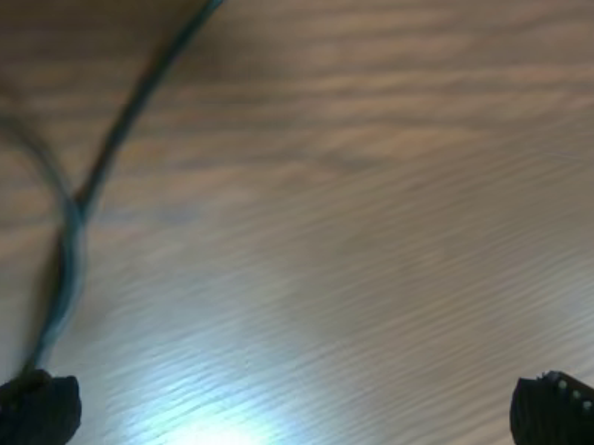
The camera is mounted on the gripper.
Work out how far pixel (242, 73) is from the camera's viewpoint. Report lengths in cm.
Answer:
About 21.2 cm
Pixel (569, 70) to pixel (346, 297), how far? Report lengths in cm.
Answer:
About 19.7 cm
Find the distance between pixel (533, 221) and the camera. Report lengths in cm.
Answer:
About 28.3 cm
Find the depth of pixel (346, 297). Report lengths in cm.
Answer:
About 23.7 cm
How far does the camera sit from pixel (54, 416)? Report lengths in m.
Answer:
About 0.095 m
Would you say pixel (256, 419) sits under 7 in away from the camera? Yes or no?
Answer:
No
